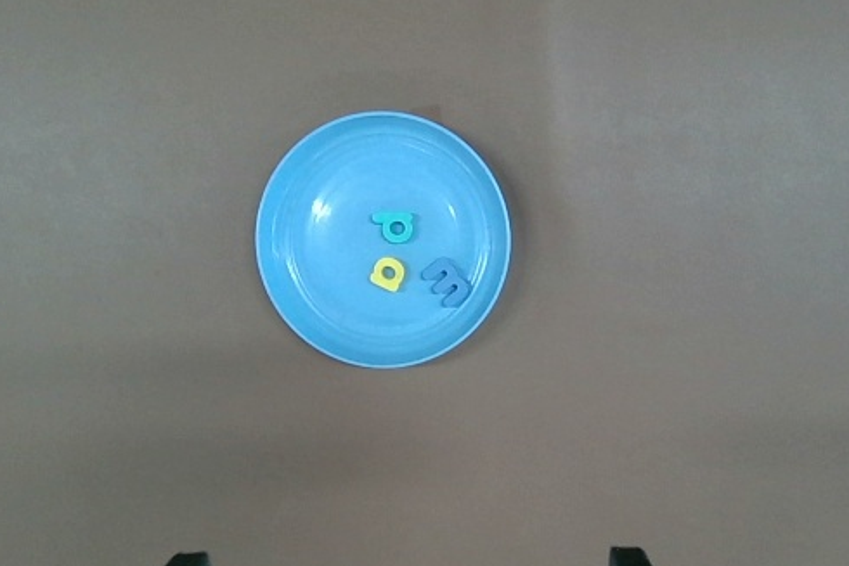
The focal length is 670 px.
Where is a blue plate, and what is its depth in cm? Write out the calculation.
Position in the image: (330, 312)
Edge pixels: (255, 239), (511, 239)
Span in the image = 511 - 255 = 256 px
Actual span ≈ 19.8 cm
Depth = focal length × actual span / span in the image = 670 × 19.8 / 256 = 51.8 cm
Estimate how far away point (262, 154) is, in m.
0.538
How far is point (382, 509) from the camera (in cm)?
56.7
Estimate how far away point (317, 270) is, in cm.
53.8
